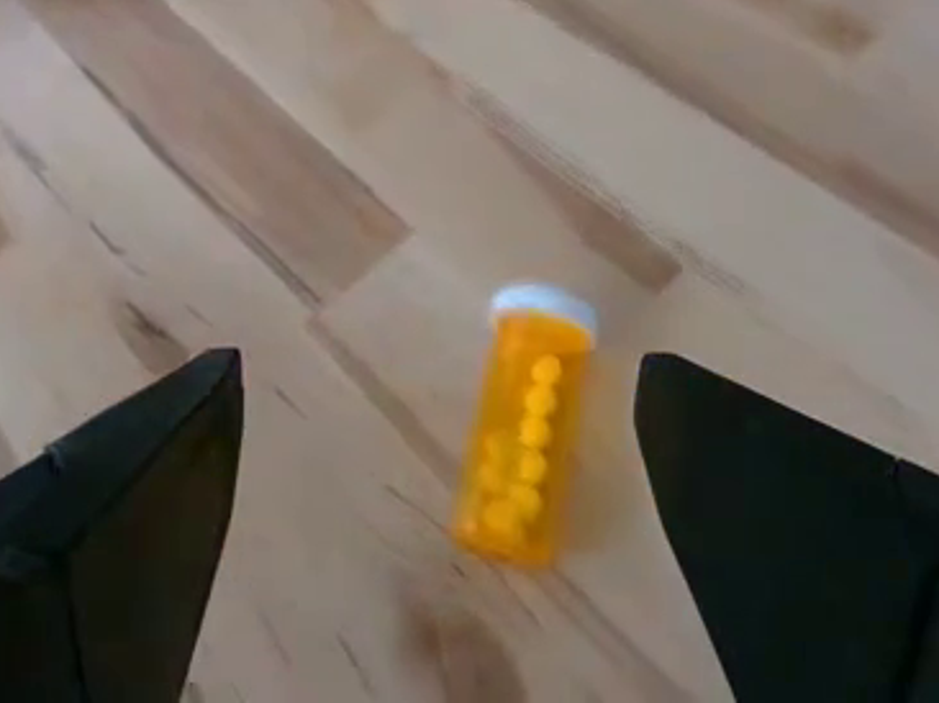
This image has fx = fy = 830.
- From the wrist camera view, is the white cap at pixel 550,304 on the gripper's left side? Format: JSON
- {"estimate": false}
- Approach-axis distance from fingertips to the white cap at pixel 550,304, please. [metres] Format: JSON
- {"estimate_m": 0.089}
